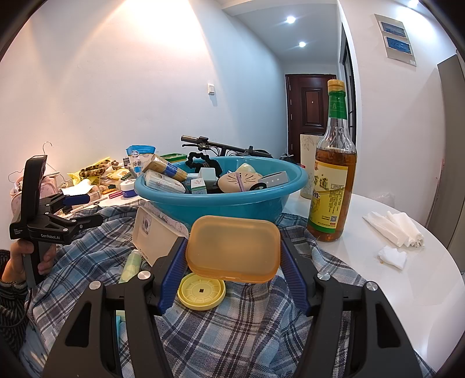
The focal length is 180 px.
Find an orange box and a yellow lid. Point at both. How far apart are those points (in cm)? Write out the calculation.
Orange box: pixel (232, 250), depth ~ 10.7 cm
Yellow lid: pixel (202, 291), depth ~ 19.1 cm
Gap in the image plane ~ 8.9 cm
Depth gap = 19.1 - 10.7 = 8.4 cm
Total distance = sqrt(gap in the image plane**2 + depth gap**2) = sqrt(8.9**2 + 8.4**2) = 12.2 cm
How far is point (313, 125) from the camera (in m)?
3.487
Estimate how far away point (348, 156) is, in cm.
21.5
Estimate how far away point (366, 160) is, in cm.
113.3
